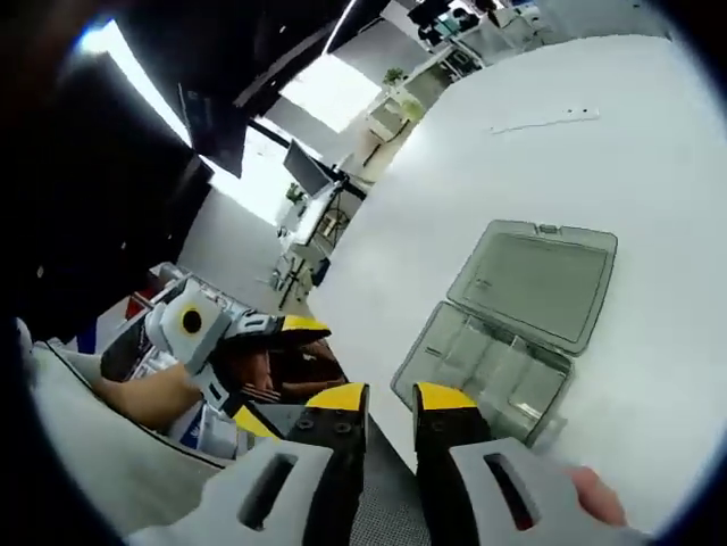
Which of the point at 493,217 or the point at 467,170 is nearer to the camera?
the point at 493,217

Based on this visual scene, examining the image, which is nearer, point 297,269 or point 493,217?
point 493,217

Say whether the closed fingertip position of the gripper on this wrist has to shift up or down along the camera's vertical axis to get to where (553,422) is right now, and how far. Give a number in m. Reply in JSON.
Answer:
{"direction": "down", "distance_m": 0.071}

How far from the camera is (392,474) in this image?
0.777 feet

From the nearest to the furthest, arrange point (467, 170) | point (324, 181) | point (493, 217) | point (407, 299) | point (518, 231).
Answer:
point (518, 231), point (493, 217), point (407, 299), point (467, 170), point (324, 181)

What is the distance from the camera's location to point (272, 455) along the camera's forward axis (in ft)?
0.16

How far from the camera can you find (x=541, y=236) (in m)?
0.22

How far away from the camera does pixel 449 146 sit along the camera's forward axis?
54.3cm

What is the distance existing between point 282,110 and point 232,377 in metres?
5.04

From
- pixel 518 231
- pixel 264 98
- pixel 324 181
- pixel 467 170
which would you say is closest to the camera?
pixel 518 231

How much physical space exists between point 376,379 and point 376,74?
569.5 centimetres

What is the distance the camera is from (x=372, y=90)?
3951 mm

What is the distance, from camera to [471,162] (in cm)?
42.6

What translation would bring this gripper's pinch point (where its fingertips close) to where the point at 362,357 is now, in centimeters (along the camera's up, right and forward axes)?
(-8.8, -4.5, 27.7)

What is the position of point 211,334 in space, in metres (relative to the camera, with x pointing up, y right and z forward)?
(-0.063, -0.181, 0.202)

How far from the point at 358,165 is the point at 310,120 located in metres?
1.40

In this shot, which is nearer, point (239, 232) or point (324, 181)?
point (324, 181)

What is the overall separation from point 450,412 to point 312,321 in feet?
0.55

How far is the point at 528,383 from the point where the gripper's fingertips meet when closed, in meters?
0.14

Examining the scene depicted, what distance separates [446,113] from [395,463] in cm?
97.3

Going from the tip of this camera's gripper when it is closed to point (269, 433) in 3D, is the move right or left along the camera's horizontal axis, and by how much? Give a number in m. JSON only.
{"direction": "left", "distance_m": 0.094}

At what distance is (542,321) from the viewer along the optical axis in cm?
18.0

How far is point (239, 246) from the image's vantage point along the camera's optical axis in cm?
377.7

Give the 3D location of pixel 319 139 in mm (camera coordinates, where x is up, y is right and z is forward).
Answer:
(2671, -1219, 4018)

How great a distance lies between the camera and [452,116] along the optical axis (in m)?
0.63

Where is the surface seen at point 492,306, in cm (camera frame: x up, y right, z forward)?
(-3.1, 11.4, 22.8)

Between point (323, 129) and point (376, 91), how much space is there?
4.800 ft
